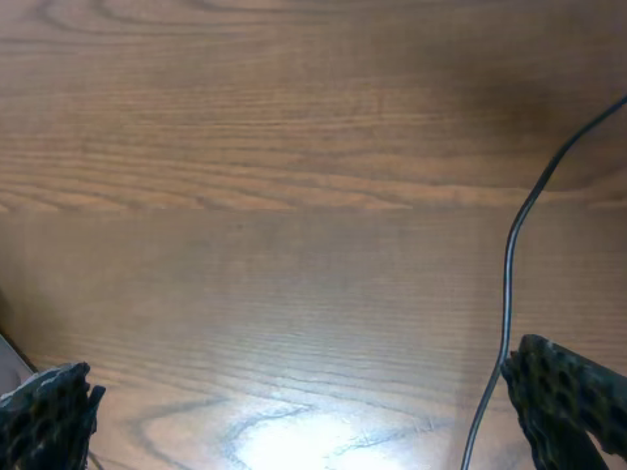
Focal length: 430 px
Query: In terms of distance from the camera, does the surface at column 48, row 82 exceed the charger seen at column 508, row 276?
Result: yes
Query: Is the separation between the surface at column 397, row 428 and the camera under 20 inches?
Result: yes
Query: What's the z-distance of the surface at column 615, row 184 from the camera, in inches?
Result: 14.2 inches
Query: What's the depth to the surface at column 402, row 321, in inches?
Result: 14.7 inches
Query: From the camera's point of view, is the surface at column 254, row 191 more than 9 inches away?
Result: yes
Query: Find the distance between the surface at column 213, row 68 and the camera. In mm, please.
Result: 443 millimetres
